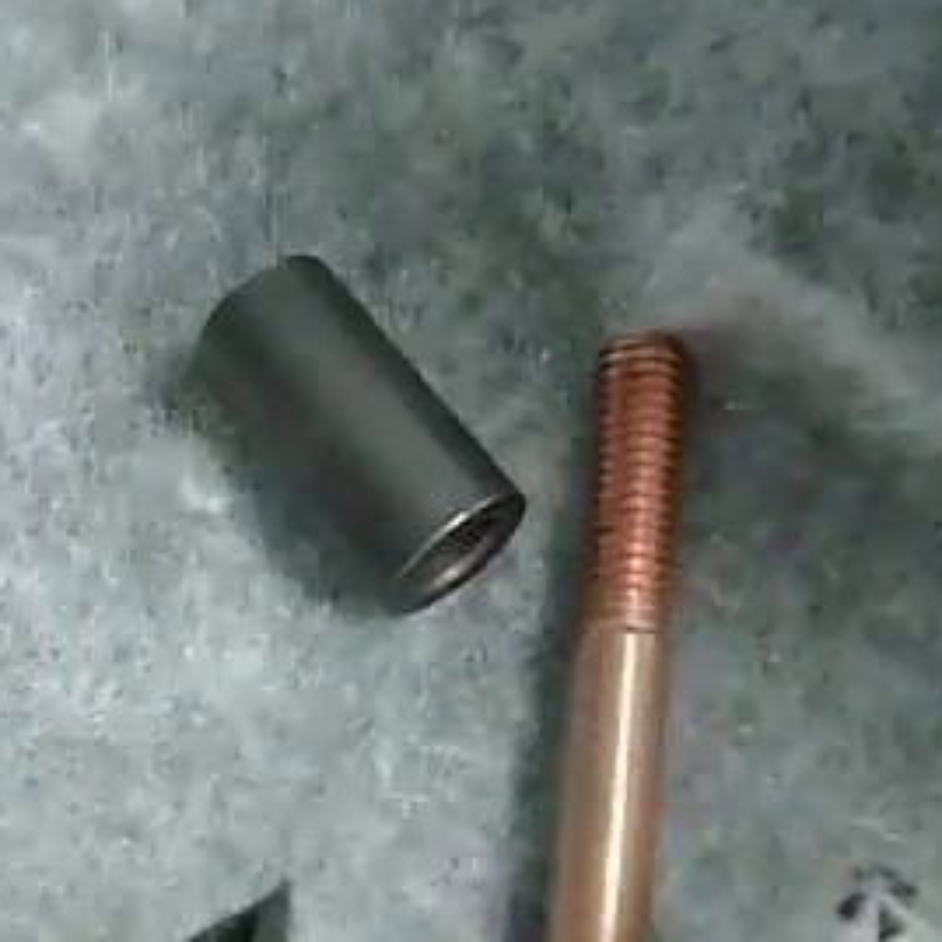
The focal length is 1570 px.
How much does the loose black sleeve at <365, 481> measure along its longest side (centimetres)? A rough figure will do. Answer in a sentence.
The estimate for the length of the loose black sleeve at <365, 481> is 4 centimetres.

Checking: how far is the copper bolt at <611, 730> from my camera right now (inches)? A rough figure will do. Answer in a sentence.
From where the picture was taken, the copper bolt at <611, 730> is about 6 inches away.

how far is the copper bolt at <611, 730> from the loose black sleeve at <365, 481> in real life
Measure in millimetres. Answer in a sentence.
The distance of the loose black sleeve at <365, 481> from the copper bolt at <611, 730> is about 33 millimetres.

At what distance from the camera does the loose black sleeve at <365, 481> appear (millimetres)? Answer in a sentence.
The loose black sleeve at <365, 481> sits 151 millimetres from the camera.

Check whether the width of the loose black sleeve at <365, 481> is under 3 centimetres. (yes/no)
yes

